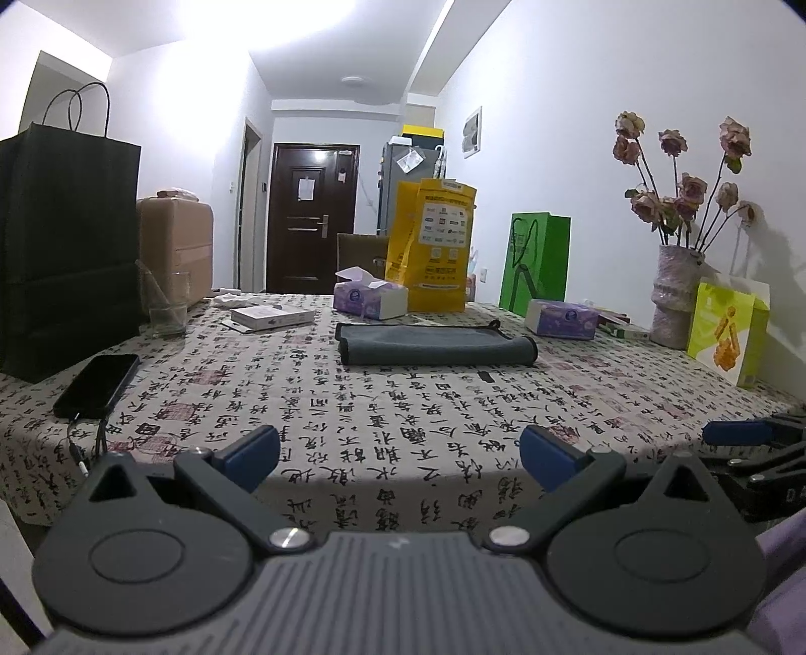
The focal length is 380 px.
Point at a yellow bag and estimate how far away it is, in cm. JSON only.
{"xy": [429, 237], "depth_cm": 79.6}
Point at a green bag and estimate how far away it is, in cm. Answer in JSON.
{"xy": [535, 269], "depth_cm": 86.4}
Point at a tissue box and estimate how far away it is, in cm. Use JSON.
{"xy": [547, 317], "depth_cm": 70.1}
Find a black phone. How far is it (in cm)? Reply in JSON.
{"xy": [90, 396], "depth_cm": 28.7}
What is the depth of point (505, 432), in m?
0.34
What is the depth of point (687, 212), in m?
0.59
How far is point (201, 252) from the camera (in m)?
0.73
